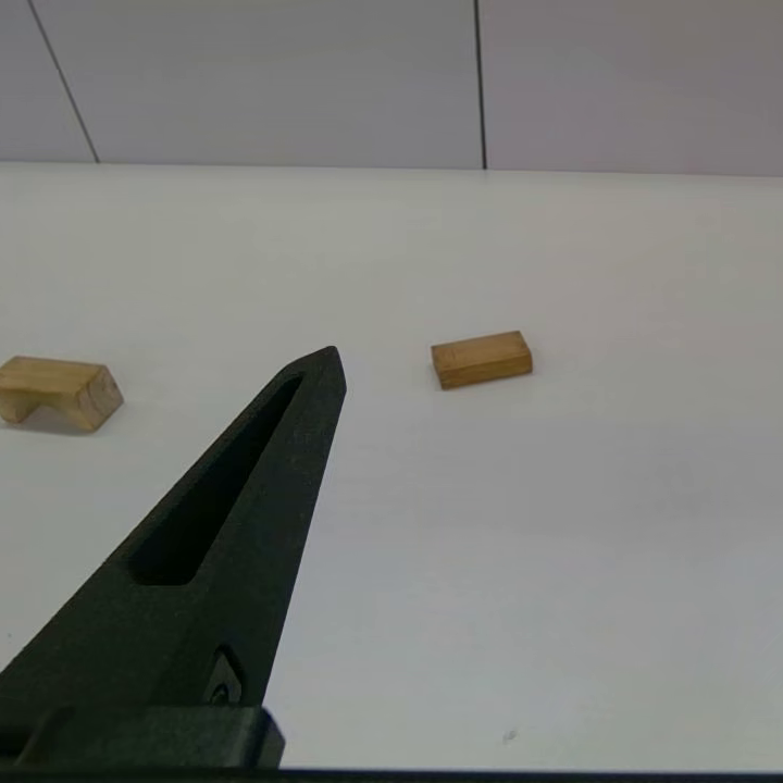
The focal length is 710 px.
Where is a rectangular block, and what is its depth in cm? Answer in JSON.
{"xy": [482, 360], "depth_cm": 44.7}
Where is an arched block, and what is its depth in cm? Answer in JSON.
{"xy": [51, 392], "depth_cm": 40.9}
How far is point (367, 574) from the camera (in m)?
0.346
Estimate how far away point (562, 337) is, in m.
0.488
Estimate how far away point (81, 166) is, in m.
0.708
